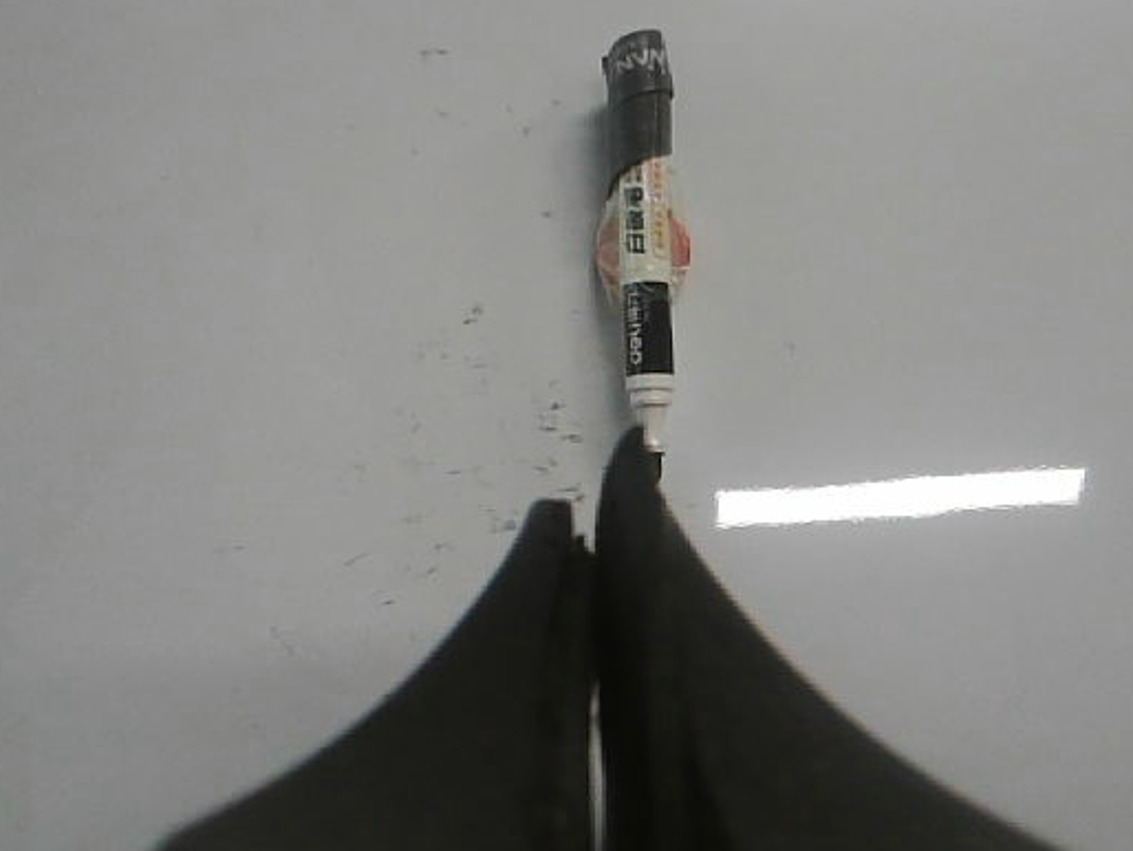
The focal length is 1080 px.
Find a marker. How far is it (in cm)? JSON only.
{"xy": [649, 243], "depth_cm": 32.4}
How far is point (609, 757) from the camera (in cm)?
10.0
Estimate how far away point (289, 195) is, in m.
0.357
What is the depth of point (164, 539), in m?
0.334
